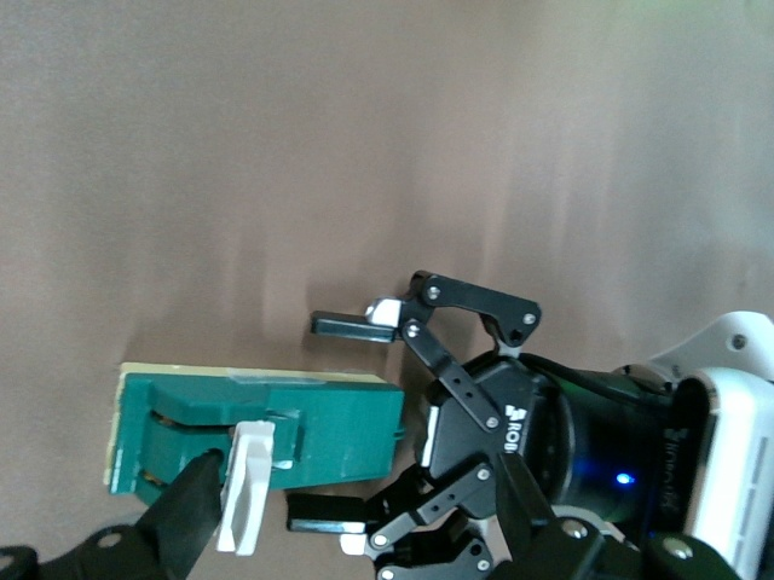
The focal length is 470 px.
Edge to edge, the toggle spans 1.4cm.
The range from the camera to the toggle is 13.3cm.
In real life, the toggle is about 3.8cm long.
